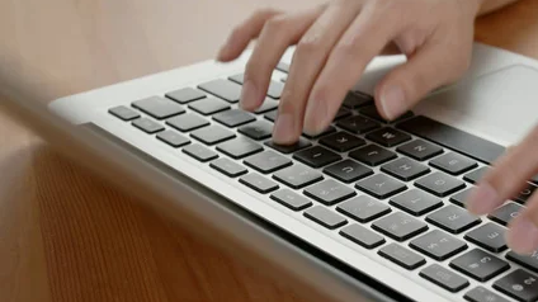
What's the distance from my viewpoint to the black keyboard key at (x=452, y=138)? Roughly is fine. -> Approximately 777 mm
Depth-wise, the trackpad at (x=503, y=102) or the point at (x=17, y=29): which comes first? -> The trackpad at (x=503, y=102)
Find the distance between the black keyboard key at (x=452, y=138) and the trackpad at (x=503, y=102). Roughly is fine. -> Approximately 73 mm
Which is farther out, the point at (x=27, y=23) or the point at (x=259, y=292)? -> The point at (x=27, y=23)
